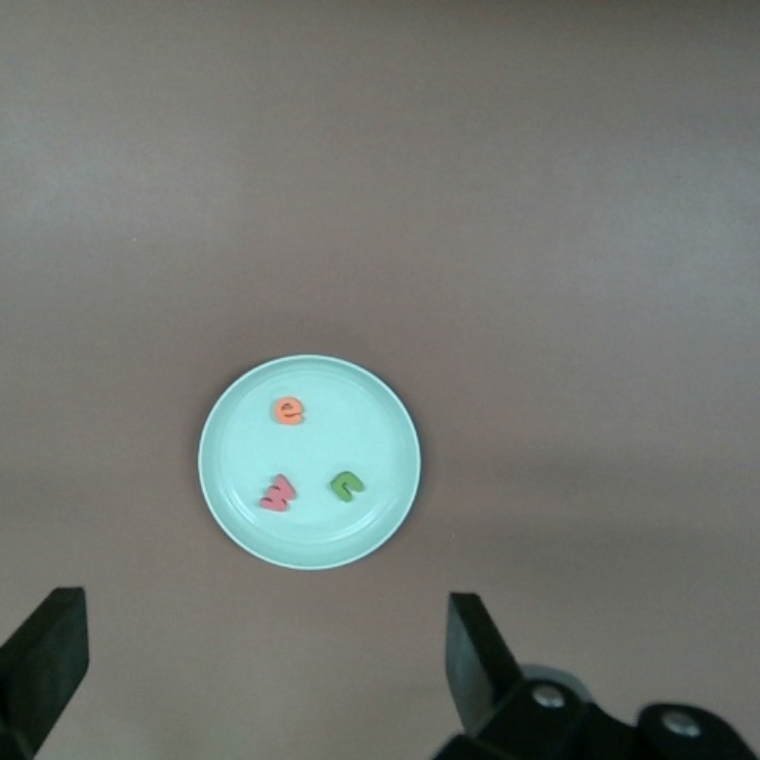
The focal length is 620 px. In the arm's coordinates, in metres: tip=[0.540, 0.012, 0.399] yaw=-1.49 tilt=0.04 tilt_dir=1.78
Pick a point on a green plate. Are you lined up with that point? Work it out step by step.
Green plate: at (309, 380)
Spot straight below the gripper: (312, 395)
Error right in the picture ~ -0.002 m
Error up in the picture ~ 0.014 m
Picture right, in the arm's axes = (cos(yaw), sin(yaw)) = (cos(-1.49), sin(-1.49)) = (0.081, -0.997)
Picture up, in the arm's axes = (-sin(yaw), cos(yaw)) = (0.997, 0.081)
Move = error right * picture right + error up * picture up = -0.002 * (0.081, -0.997) + 0.014 * (0.997, 0.081) = (0.014, 0.003) m
Goal = tip + move = (0.540, 0.012) + (0.014, 0.003) = (0.554, 0.015) m
Length of the move = sqrt(0.014**2 + 0.003**2) = 0.014 m
Lined up (within 0.02 m)? 0.014 < 0.02, so yes
